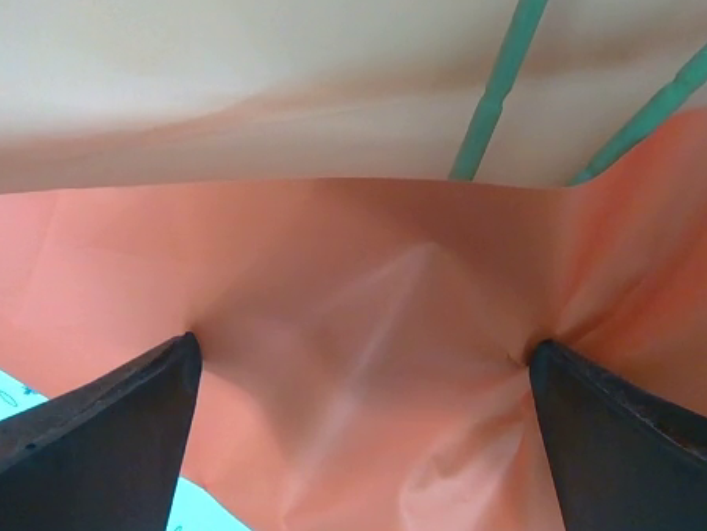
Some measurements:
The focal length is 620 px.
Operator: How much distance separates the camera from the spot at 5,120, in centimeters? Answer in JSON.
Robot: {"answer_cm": 15.5}
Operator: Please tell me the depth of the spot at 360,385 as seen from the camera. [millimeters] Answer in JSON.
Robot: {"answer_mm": 146}
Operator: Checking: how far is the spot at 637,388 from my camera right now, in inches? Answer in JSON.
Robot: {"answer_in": 4.2}
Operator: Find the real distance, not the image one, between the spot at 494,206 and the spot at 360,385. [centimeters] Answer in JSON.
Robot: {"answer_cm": 5.2}
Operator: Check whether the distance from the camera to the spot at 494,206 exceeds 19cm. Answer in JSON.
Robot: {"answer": false}
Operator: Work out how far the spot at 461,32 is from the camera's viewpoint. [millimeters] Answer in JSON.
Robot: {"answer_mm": 130}
